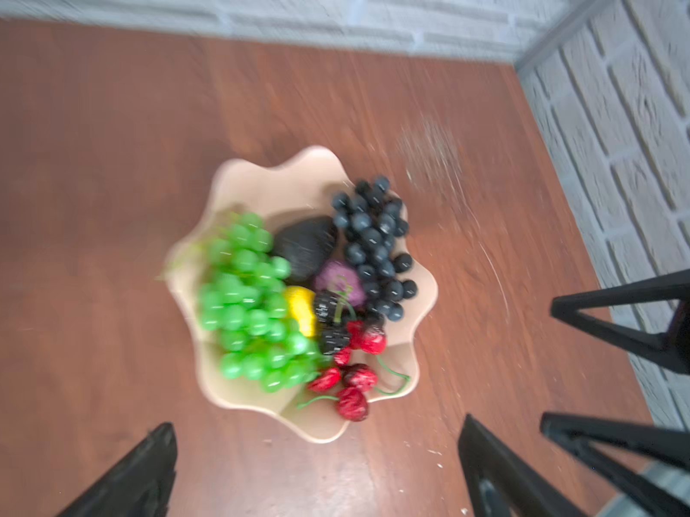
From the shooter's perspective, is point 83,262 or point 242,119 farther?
point 242,119

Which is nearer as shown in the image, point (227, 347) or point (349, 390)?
point (227, 347)

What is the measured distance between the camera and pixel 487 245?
460 mm

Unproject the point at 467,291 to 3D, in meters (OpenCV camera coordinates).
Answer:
(0.168, 0.043, 0.421)

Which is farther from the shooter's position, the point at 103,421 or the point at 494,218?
the point at 494,218

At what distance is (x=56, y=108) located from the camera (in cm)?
26.3

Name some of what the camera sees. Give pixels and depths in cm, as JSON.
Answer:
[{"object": "bowl", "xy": [271, 179], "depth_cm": 28.7}]

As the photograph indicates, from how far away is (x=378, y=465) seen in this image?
0.310 meters

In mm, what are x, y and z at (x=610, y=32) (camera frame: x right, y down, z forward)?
(429, -345, 523)

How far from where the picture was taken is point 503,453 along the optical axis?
0.078 metres

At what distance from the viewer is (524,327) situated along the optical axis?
45.0 cm

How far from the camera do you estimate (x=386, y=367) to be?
11.28 inches

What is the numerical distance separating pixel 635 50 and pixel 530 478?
690mm

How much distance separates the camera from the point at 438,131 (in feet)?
1.565

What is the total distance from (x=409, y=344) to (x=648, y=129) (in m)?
0.533

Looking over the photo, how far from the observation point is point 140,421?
233 millimetres

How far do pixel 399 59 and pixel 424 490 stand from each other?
0.564 m

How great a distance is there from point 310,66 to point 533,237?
432mm
